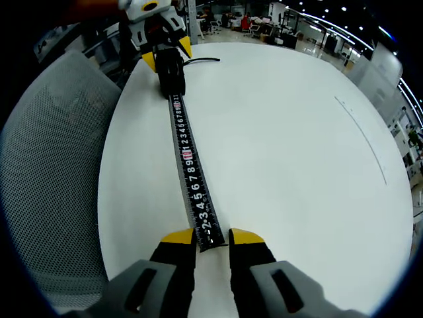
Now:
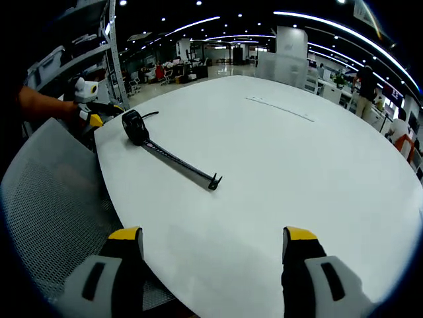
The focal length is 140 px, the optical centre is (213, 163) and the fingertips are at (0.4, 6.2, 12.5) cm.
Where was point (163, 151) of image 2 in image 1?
[184, 119]
